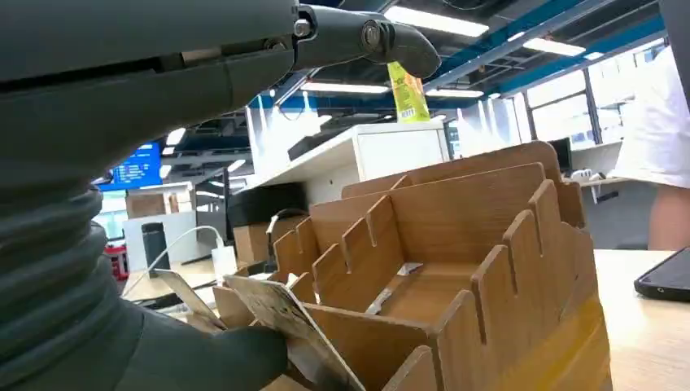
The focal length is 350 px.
Work out how far the point at (x=334, y=233) is from the camera's viewpoint.
1. 31.4 cm
2. 79.0 cm
3. 49.8 cm
1
How far back from the lens is the point at (x=316, y=292)?
1. 14.9 cm
2. 22.0 cm
3. 32.6 cm
2
Give me the depth of the point at (x=292, y=255).
1. 92.2 cm
2. 157.5 cm
3. 31.6 cm
4. 53.9 cm
3
Could you work out the distance between the point at (x=316, y=292) and the point at (x=334, y=233)?
1. 19.3 cm
2. 38.1 cm
3. 9.8 cm
3
